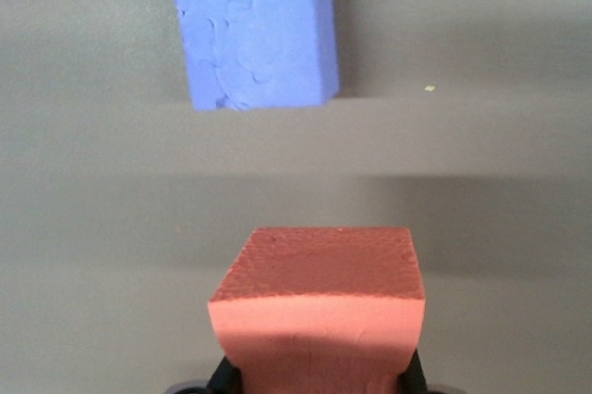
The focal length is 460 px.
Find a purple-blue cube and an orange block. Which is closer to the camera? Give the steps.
Purple-blue cube: pixel (256, 24), depth ≈ 19.8 cm
Orange block: pixel (316, 308), depth ≈ 13.2 cm
Compare the depths: 13.2 < 19.8
Closer to the camera: orange block
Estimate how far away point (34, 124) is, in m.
0.29
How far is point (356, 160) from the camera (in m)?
0.28
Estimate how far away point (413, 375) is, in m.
0.13
